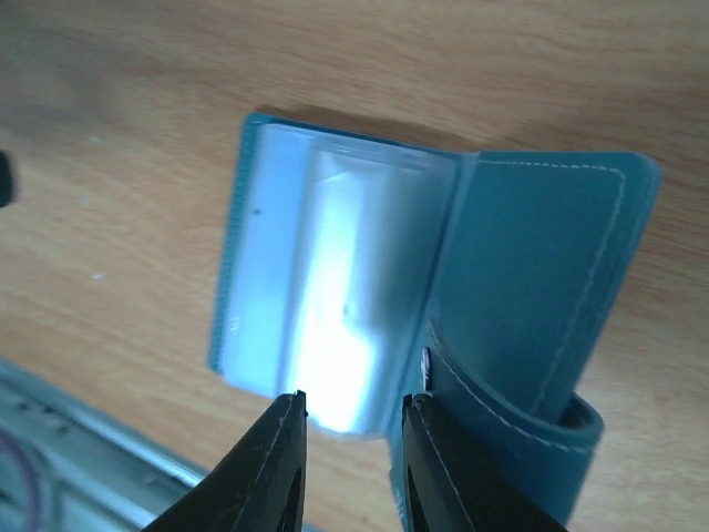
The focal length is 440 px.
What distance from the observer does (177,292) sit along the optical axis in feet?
0.609

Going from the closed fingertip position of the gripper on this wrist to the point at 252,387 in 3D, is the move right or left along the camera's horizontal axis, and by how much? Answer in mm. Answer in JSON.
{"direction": "left", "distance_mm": 38}

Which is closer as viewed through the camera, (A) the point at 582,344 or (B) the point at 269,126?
(A) the point at 582,344

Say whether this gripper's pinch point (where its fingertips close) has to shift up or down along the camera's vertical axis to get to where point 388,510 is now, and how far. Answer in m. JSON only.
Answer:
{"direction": "down", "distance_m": 0.064}

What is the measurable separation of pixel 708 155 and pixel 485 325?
0.294 ft

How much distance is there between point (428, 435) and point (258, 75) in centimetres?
14.0

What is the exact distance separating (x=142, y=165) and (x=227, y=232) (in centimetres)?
4.9

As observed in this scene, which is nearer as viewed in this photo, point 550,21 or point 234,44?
point 550,21

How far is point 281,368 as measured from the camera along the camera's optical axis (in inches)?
6.12

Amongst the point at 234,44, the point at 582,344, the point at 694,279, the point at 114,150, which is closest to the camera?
the point at 582,344

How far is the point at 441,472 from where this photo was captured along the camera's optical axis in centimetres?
6.3

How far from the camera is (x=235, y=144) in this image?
16.8 cm

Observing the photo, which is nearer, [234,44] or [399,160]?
[399,160]

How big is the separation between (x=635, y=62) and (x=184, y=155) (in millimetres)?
159

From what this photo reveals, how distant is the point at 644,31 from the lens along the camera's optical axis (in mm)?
124

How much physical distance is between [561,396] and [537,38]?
11.2 cm

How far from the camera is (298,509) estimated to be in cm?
9.0

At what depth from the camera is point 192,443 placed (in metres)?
0.195

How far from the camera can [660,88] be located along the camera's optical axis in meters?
0.125

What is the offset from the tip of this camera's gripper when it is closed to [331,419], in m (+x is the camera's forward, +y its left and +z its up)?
(0.056, 0.007, -0.021)

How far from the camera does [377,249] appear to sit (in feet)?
0.450

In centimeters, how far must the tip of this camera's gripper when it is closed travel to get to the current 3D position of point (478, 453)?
3.6

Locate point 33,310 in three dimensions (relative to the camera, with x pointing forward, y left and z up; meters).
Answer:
(0.213, 0.157, -0.024)

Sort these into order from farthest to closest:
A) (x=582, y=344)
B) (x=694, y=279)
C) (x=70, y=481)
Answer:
(x=70, y=481) → (x=694, y=279) → (x=582, y=344)

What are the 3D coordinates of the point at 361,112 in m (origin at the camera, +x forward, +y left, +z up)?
(0.152, -0.004, 0.052)

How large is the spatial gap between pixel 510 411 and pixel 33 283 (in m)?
0.230

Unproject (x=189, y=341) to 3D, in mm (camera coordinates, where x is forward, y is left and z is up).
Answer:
(188, 70, -34)
